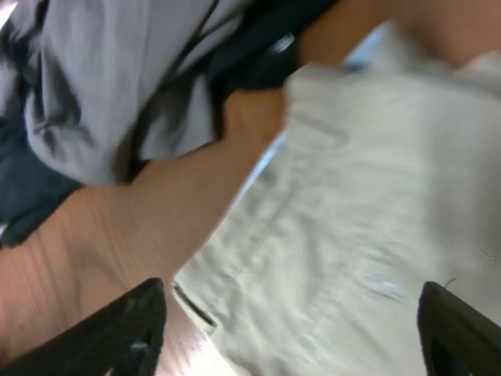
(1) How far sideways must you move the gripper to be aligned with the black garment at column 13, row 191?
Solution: Left: 0.31 m
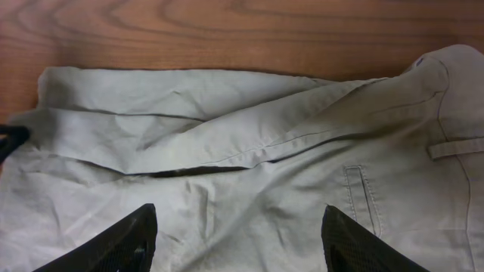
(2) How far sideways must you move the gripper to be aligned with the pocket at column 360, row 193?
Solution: Right: 0.11 m
